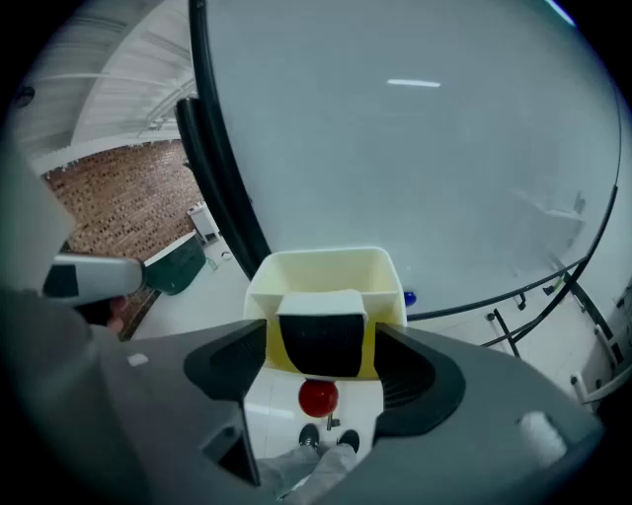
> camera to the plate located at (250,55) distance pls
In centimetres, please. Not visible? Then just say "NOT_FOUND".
NOT_FOUND
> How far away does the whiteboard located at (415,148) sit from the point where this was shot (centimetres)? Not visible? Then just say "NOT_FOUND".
Maybe 8.0 cm.
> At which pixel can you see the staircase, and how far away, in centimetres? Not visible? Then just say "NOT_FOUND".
NOT_FOUND
